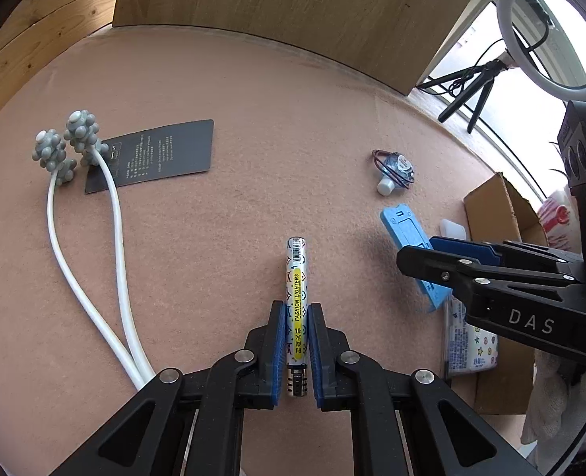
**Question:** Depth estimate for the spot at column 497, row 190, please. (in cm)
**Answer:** About 19.5 centimeters.

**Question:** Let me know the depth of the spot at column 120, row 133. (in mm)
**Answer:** About 143 millimeters.

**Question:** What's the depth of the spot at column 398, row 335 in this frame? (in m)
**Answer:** About 0.149 meters.

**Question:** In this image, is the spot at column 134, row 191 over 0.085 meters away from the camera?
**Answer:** Yes.

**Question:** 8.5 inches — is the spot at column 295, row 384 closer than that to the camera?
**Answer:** Yes.

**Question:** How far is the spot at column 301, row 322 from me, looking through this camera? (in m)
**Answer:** About 0.108 meters.

